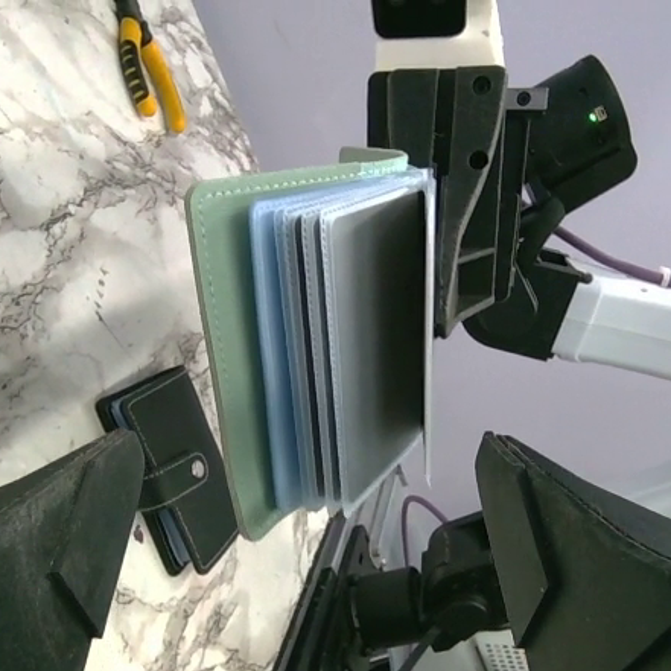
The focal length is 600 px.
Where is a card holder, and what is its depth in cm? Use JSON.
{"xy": [186, 502], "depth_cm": 32.1}
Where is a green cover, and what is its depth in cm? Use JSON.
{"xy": [216, 204], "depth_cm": 13.8}
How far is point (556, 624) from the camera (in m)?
0.10
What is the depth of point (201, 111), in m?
0.57
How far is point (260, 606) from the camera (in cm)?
40.0
